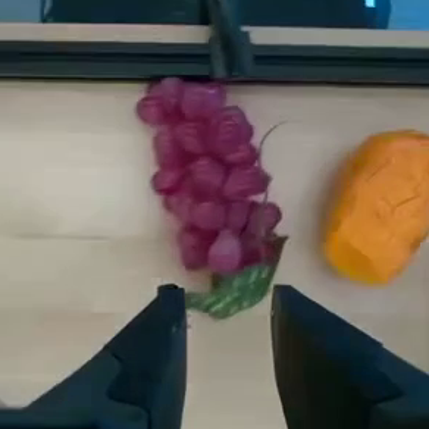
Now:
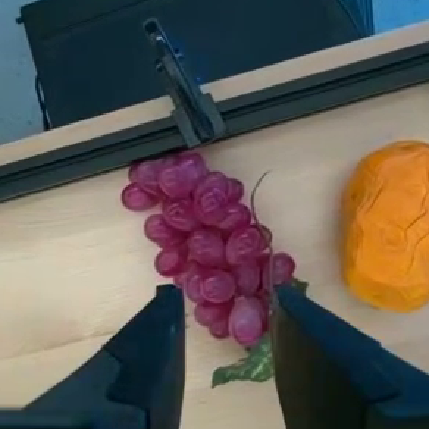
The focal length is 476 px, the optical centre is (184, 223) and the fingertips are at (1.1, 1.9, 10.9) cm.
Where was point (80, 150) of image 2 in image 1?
[104, 50]
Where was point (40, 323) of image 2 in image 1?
[18, 211]
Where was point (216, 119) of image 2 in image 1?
[248, 61]
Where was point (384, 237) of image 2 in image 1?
[374, 209]
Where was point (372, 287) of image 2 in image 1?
[349, 252]
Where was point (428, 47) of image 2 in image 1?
out of view
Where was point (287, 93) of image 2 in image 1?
[318, 56]
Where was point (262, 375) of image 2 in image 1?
[222, 311]
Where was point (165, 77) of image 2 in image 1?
[212, 5]
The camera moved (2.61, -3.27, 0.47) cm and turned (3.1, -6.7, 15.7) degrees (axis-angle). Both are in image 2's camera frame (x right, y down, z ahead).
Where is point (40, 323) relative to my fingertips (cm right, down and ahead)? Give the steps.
Match in image 1: (18, 211)
Lens distortion: small
With the camera's turn undone = (18, 211) rotated by (-3.1, 6.7, -15.7) degrees = (84, 273)
Parallax in y = 273 - 323 = -50 px
Pixels from centre = 273 - 223 = 50 px
Depth = (focal length * move down - pixels from centre * move ahead) / parallax = (476 * (-3.27) - 50 * 0.47) / (-50) = (-1556.52 - 23.5) / (-50) = -1580.02 / (-50) = 31.6 cm
Right of the camera = (x - centre x) * depth / focal length = (40 - 184) * 31.6 / 476 = -9.6 cm
Down from the camera = (y - centre y) * depth / focal length = (323 - 223) * 31.6 / 476 = 6.6 cm
Offset = (right, down, depth) - fingertips = (-9.6, 6.6, 31.6) - (1.1, 1.9, 10.9) = (-10.7, 4.7, 20.7) cm
Would closing now pinch that exact spot? no
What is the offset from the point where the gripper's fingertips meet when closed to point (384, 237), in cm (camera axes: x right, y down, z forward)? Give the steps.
Match in image 1: (374, 209)
Lens distortion: small
With the camera's turn undone = (374, 209) rotated by (-3.1, 6.7, -15.7) degrees = (432, 173)
Parallax in y = 173 - 237 = -64 px
Pixels from centre = 173 - 223 = -50 px
Depth = (focal length * move down - pixels from centre * move ahead) / parallax = (476 * (-3.27) - (-50) * 0.47) / (-64) = (-1556.52 - (-23.5)) / (-64) = -1533.02 / (-64) = 24.0 cm
Right of the camera = (x - centre x) * depth / focal length = (384 - 184) * 24.0 / 476 = 10.1 cm
Down from the camera = (y - centre y) * depth / focal length = (237 - 223) * 24.0 / 476 = 0.7 cm
Offset = (right, down, depth) - fingertips = (10.1, 0.7, 24.0) - (1.1, 1.9, 10.9) = (9.0, -1.2, 13.1) cm
Would closing now pinch that exact spot? no
